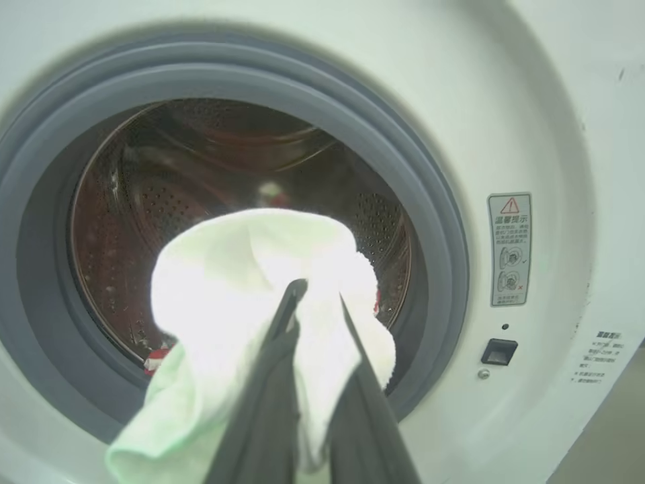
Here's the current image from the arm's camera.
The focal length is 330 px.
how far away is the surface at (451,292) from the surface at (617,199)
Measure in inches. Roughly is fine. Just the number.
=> 4
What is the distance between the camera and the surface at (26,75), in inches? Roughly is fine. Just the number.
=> 6
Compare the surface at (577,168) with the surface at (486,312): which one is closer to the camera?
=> surface at (577,168)
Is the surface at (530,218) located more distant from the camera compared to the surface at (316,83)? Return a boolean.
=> True
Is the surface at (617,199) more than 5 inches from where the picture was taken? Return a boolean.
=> True
